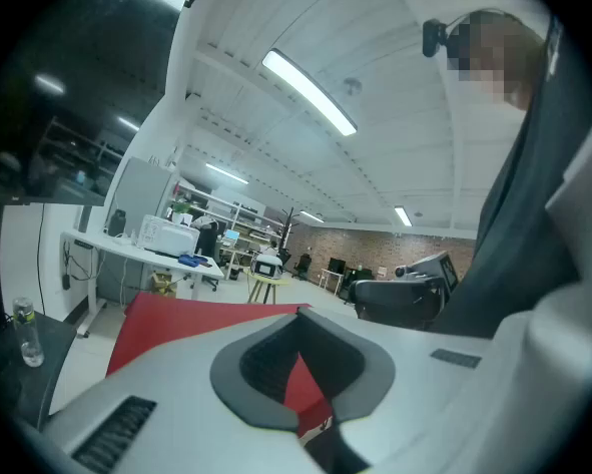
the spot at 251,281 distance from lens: 374.7 cm.
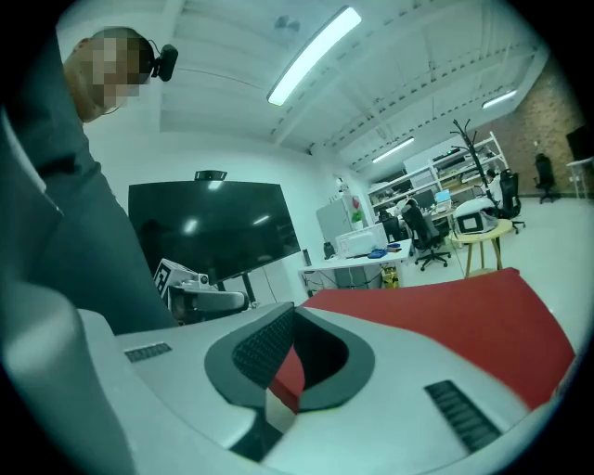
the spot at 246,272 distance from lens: 94.6 cm.
